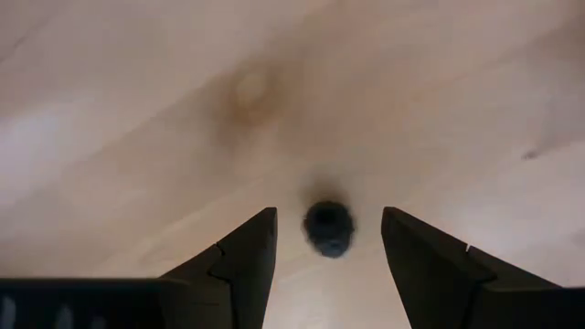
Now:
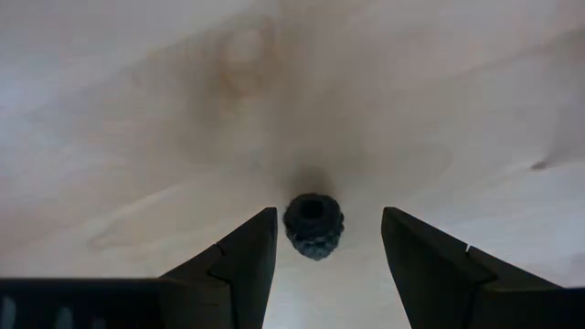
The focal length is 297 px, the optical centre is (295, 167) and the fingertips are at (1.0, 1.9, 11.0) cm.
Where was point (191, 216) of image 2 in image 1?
[222, 230]
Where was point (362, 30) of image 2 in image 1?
[359, 55]
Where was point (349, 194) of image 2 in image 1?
[359, 198]
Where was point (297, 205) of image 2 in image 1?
[314, 212]
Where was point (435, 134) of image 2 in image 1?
[433, 137]
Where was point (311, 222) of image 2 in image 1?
[326, 226]
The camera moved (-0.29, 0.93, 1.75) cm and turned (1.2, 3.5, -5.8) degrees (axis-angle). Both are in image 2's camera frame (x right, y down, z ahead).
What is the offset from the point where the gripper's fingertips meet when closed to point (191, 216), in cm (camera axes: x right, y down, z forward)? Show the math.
Match in image 1: (222, 230)
Lens distortion: small
Without the rotation = (222, 230) rotated by (-1.2, -3.5, 5.8) degrees = (196, 229)
Disparity in y = 229 - 216 = 13 px
Pixels from centre = 229 - 167 = 62 px
Depth = (focal length × move down - pixels from centre × move ahead) / disparity = (297 × 0.93 - 62 × 1.75) / 13 = (276.21 - 108.5) / 13 = 167.71 / 13 = 12.9 cm
Right of the camera = (x - centre x) × depth / focal length = (191 - 295) × 12.9 / 297 = -4.5 cm
Down from the camera = (y - centre y) × depth / focal length = (216 - 167) × 12.9 / 297 = 2.1 cm
From the fingertips = (right, down, depth) - fingertips = (-4.5, 2.1, 12.9) - (1.0, 1.9, 11.0) = (-5.5, 0.2, 1.9) cm
Would the fingertips close on that exact spot? no
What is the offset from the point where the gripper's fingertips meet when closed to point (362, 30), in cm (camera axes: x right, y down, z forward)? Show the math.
Match in image 1: (359, 55)
Lens distortion: small
Without the rotation = (359, 55) rotated by (-1.2, -3.5, 5.8) degrees = (350, 69)
Disparity in y = 69 - 30 = 39 px
Pixels from centre = 69 - 167 = -98 px
Depth = (focal length × move down - pixels from centre × move ahead) / disparity = (297 × 0.93 - (-98) × 1.75) / 39 = (276.21 - (-171.5)) / 39 = 447.71 / 39 = 11.5 cm
Right of the camera = (x - centre x) × depth / focal length = (362 - 295) × 11.5 / 297 = 2.6 cm
Down from the camera = (y - centre y) × depth / focal length = (30 - 167) × 11.5 / 297 = -5.3 cm
From the fingertips = (right, down, depth) - fingertips = (2.6, -5.3, 11.5) - (1.0, 1.9, 11.0) = (1.6, -7.2, 0.5) cm
Would the fingertips close on that exact spot? no
